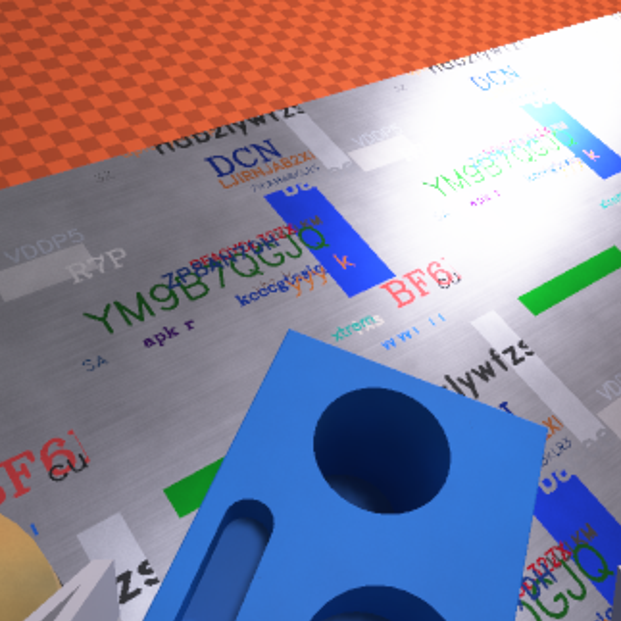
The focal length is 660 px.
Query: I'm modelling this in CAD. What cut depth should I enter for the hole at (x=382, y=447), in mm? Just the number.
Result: 67
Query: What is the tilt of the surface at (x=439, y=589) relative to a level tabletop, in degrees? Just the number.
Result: 0
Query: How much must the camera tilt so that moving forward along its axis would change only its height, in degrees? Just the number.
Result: 39
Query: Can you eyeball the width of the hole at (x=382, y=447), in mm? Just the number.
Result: 43
